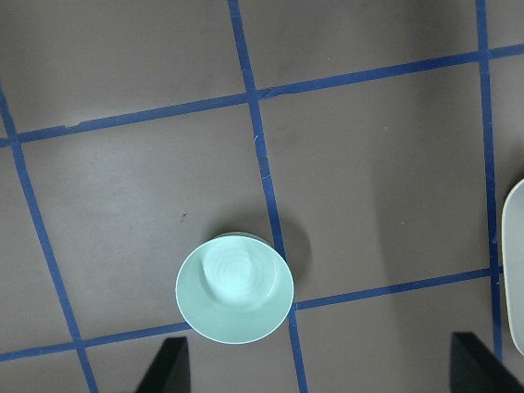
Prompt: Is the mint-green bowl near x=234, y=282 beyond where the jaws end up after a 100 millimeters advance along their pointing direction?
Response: Yep.

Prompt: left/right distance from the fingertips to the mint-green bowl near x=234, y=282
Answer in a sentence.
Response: Measured left/right from the fingertips, the mint-green bowl near x=234, y=282 sits 69 millimeters left.

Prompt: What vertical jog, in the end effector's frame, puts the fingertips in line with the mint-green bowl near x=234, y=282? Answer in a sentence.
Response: The TCP, moving up or down in the gripper's frame to center on the mint-green bowl near x=234, y=282, needs to go 80 millimeters down.

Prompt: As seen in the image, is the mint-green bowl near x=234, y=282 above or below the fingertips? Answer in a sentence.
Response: The mint-green bowl near x=234, y=282 appears above the fingertips in the image.

